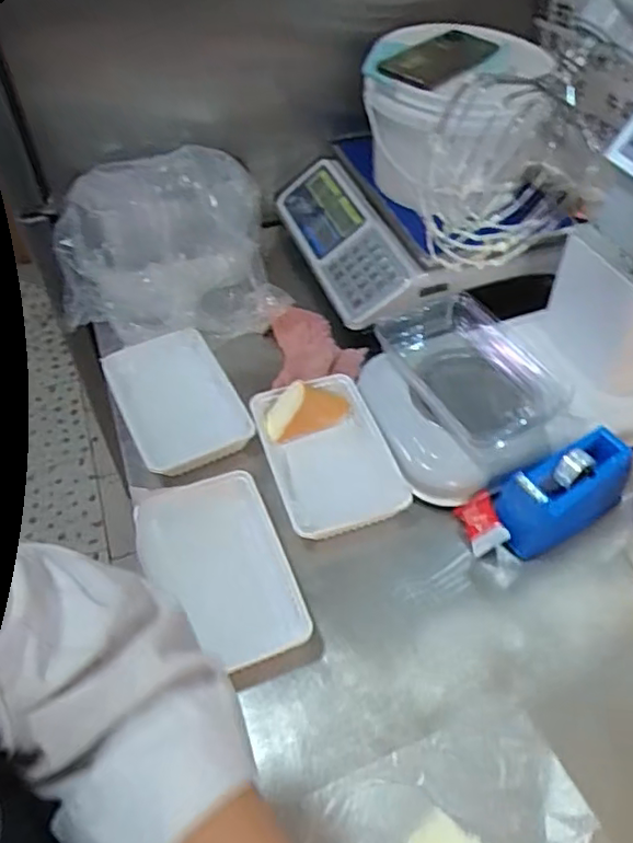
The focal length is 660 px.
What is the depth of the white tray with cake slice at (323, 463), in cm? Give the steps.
Edges: (308, 382), (362, 528)
Real span ≈ 17.5 cm
Apparent span = √((362 − 308)² + (528 − 382)²) = 156 px
Depth = focal length × real span / apparent span = 660 × 17.5 / 156 = 74.0 cm
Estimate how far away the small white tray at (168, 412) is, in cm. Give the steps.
Edges: (148, 339), (205, 465)
Real span ≈ 16.5 cm
Apparent span = √((205 − 148)² + (465 − 339)²) = 138 px
Depth = focal length × real span / apparent span = 660 × 16.5 / 138 = 78.9 cm
